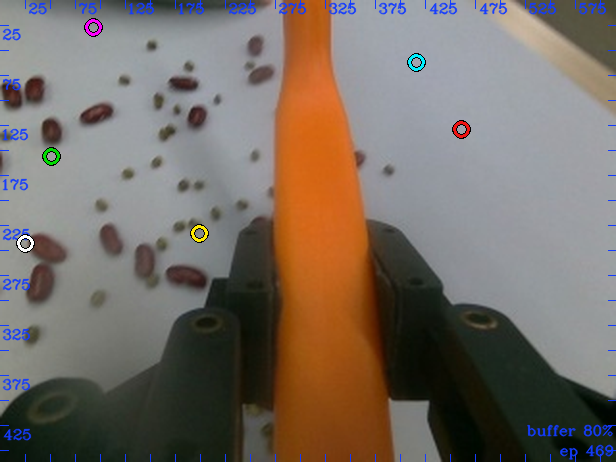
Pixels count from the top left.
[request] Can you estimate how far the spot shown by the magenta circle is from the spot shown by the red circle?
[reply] Approximately 22.6 cm
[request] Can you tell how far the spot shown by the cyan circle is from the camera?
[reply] Approximately 28.6 cm
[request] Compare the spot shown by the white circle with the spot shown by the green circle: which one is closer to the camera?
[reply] The spot shown by the white circle
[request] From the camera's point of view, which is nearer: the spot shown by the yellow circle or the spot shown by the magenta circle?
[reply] The spot shown by the yellow circle
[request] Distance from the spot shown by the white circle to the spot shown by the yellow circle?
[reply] Approximately 6.7 cm
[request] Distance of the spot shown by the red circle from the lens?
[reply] Approximately 25.5 cm
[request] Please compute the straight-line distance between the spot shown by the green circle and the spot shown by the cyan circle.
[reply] Approximately 23.1 cm
